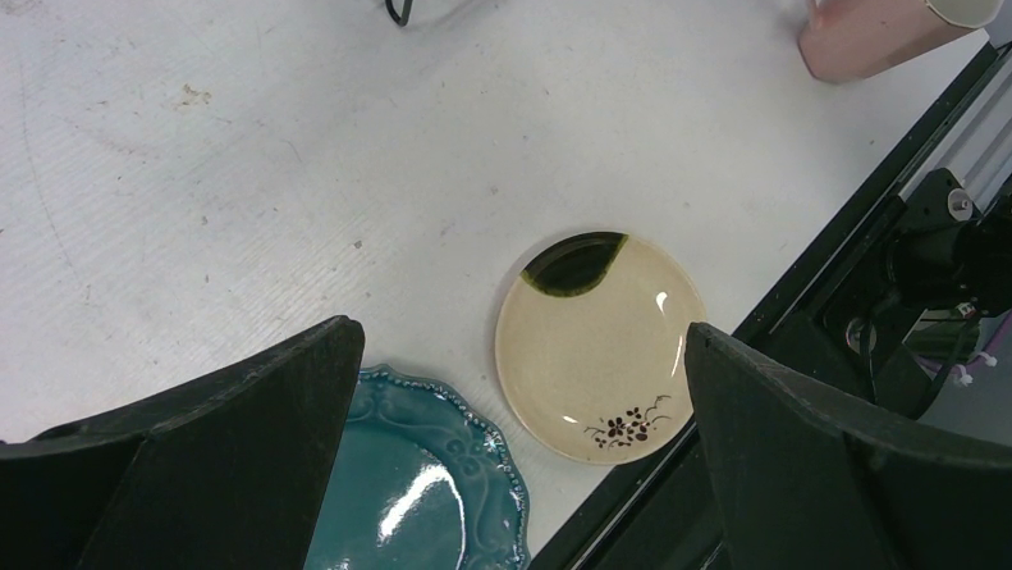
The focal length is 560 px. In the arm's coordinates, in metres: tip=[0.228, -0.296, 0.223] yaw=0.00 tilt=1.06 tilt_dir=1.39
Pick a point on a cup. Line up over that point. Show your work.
Cup: pixel (906, 3)
Spot straight below the gripper: (432, 341)
Error right in the image ≈ 0.282 m
Error up in the image ≈ 0.219 m
Image right, in the arm's axes = (cos(yaw), sin(yaw)) = (cos(0.00), sin(0.00)) = (1.000, 0.000)
Image up, in the arm's axes = (-sin(yaw), cos(yaw)) = (0.000, 1.000)
Move = error right × image right + error up × image up = 0.282 × (1.000, 0.000) + 0.219 × (0.000, 1.000) = (0.282, 0.219) m
New position = tip + move = (0.228, -0.296) + (0.282, 0.219) = (0.510, -0.077) m
Length of the move = √(0.282² + 0.219²) = 0.357 m
Already lined up (within 0.02 m)? 0.357 ≥ 0.02, so no
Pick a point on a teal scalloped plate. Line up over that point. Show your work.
Teal scalloped plate: pixel (424, 509)
Spot straight below the gripper: (432, 341)
Error right in the image ≈ -0.002 m
Error up in the image ≈ -0.100 m
Image right, in the arm's axes = (cos(yaw), sin(yaw)) = (cos(0.00), sin(0.00)) = (1.000, 0.000)
Image up, in the arm's axes = (-sin(yaw), cos(yaw)) = (0.000, 1.000)
Move = error right × image right + error up × image up = -0.002 × (1.000, 0.000) + (-0.100) × (0.000, 1.000) = (-0.002, -0.100) m
New position = tip + move = (0.228, -0.296) + (-0.002, -0.100) = (0.226, -0.396) m
Length of the move = √((-0.002)² + (-0.100)²) = 0.100 m
Already lined up (within 0.02 m)? 0.100 ≥ 0.02, so no
